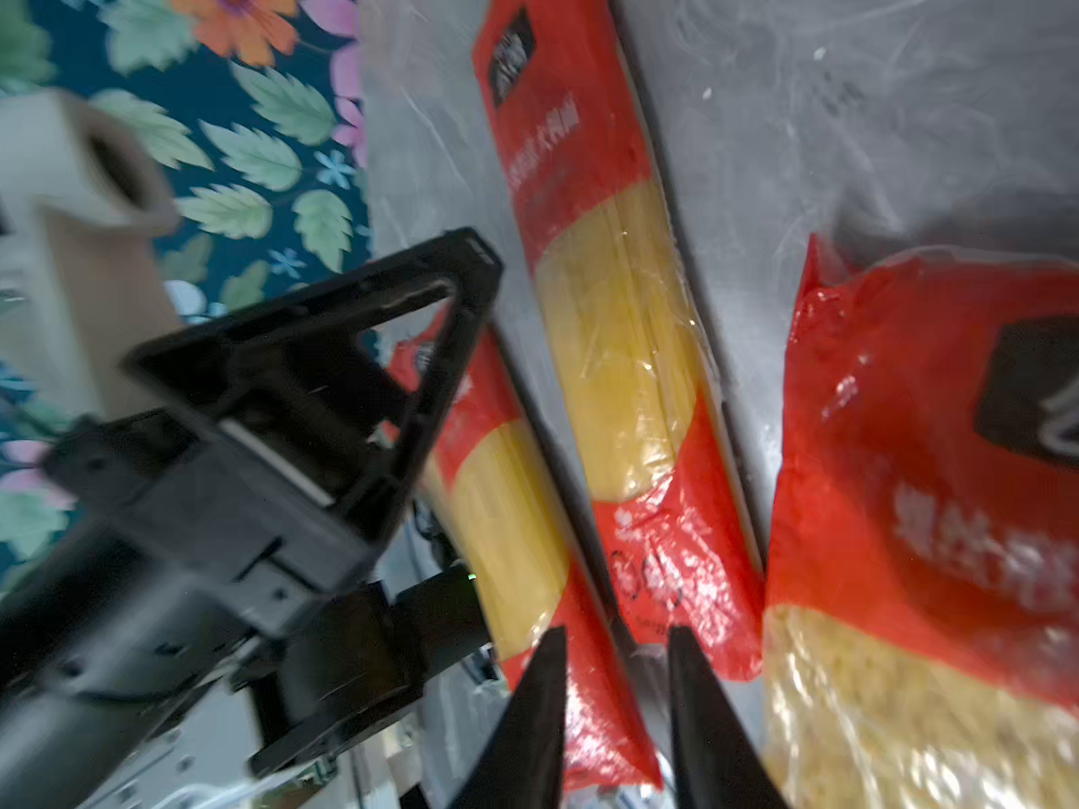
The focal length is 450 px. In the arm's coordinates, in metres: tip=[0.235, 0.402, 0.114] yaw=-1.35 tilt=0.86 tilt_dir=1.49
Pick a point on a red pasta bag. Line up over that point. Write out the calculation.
Red pasta bag: pixel (487, 481)
Where the gripper would land: (818, 501)
Offset right in the image: about -0.172 m
Offset up in the image: about -0.038 m, ignoring height (the point only appears above the landing spot because of the viewpoint)
Image right, in the arm's axes = (cos(yaw), sin(yaw)) = (cos(-1.35), sin(-1.35)) = (0.219, -0.976)
Image up, in the arm's axes = (-sin(yaw), cos(yaw)) = (0.976, 0.219)
Move = offset right * image right + offset up * image up = -0.172 * (0.219, -0.976) + (-0.038) * (0.976, 0.219) = (-0.075, 0.160) m
Target = tip + move = (0.235, 0.402) + (-0.075, 0.160) = (0.160, 0.562) m
Distance to move = sqrt((-0.075)^2 + 0.160^2) = 0.177 m
Lined up already (within 0.02 m)? 0.177 >= 0.02, so no
